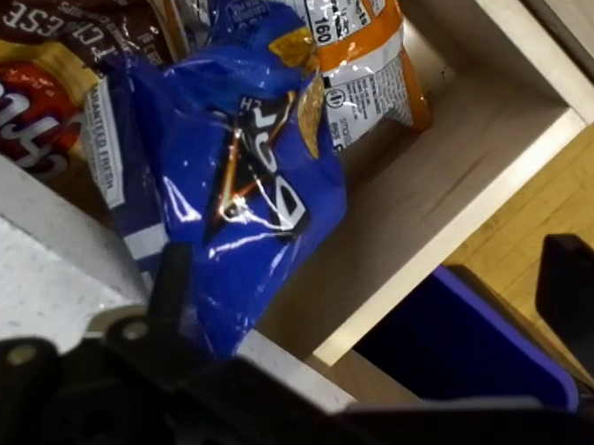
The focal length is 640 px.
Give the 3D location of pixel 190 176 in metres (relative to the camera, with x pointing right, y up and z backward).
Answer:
(-0.032, 0.014, -0.190)

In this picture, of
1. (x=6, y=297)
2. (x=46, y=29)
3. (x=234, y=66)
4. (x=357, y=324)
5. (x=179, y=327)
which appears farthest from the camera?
(x=357, y=324)

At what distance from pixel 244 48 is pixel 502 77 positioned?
0.139m

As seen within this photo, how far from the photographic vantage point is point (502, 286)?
1303 millimetres

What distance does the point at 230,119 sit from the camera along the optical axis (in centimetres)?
20.5

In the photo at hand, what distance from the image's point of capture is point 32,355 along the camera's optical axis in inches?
4.04

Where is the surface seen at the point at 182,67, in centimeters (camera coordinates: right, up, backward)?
(-4.0, 5.4, -21.8)

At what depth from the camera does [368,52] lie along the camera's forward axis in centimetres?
28.9

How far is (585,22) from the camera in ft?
0.766

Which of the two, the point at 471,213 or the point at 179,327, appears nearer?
the point at 179,327

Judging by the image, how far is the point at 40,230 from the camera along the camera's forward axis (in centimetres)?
18.7

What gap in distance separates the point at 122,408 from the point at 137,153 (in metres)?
0.103

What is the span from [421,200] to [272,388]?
0.223 m

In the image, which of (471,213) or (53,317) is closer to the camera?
(53,317)

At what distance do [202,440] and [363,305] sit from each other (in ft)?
0.664

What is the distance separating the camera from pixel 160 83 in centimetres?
20.2

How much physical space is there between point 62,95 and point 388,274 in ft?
0.546

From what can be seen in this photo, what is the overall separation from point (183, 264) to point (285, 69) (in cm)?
12.0

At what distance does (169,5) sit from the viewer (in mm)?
286

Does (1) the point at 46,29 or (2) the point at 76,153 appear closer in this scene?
(1) the point at 46,29

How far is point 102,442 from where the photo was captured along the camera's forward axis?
109mm

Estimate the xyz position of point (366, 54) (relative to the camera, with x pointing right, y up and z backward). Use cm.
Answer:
(3.1, 7.6, -28.9)

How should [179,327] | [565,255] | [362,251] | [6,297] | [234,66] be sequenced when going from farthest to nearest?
1. [362,251]
2. [234,66]
3. [6,297]
4. [565,255]
5. [179,327]
